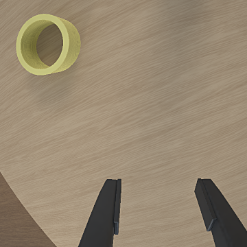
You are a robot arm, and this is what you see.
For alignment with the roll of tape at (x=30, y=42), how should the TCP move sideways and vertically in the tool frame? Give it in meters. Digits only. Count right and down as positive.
-0.185, -0.077
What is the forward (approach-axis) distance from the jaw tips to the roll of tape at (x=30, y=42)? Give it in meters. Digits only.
0.234
